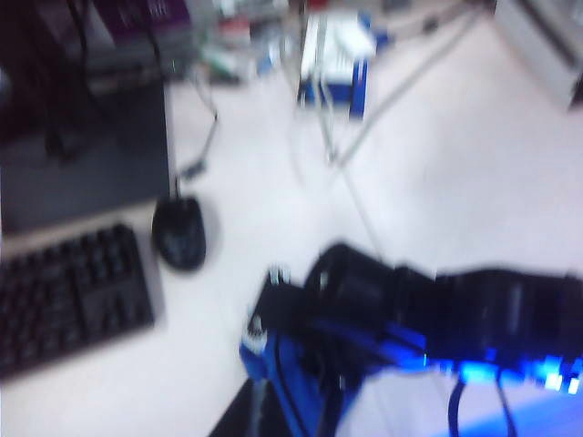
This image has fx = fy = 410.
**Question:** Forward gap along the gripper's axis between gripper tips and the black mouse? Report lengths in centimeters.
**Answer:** About 36.0 cm

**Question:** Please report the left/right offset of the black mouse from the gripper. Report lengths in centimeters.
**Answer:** 13.8 cm to the left

